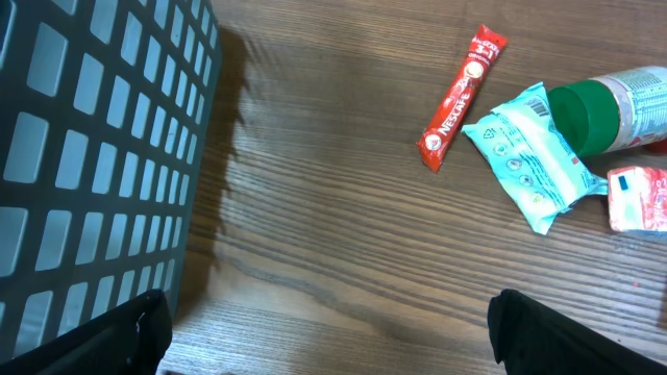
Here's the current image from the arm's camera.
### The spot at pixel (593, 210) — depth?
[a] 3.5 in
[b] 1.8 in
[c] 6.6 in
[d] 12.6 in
d

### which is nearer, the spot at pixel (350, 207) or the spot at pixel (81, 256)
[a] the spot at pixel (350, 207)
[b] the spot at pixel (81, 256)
b

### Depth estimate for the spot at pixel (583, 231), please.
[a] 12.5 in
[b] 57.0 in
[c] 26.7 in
a

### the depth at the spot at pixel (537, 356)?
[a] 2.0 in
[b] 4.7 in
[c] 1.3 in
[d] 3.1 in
d

